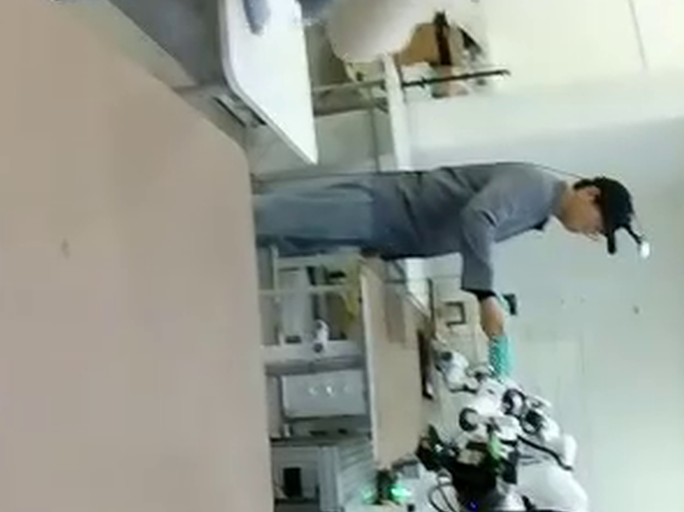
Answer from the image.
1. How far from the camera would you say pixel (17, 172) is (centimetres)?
approx. 62.9 centimetres
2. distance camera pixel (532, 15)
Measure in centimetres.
approx. 424.7 centimetres
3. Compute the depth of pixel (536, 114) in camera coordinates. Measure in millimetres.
approx. 4676 millimetres
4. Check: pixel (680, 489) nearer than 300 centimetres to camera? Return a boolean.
false
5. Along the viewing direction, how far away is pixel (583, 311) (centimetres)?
approx. 482.5 centimetres
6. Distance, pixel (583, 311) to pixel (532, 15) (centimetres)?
approx. 173.8 centimetres
